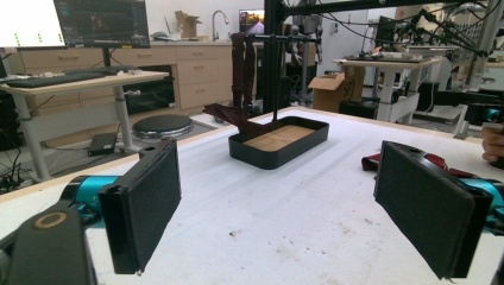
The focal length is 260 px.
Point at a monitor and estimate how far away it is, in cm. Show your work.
Location: (102, 23)
Edge pixels: (61, 23), (146, 23)
Size in pixels = 146 − 61 = 85 px
True size ≈ 50.4 cm
Distance = focal length × true size / size in pixels = 260 × 50.4 / 85 = 154.2 cm
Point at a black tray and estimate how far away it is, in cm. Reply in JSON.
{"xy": [265, 159], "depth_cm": 38.6}
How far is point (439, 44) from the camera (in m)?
1.67
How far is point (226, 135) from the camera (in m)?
0.53
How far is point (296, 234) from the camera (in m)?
0.26
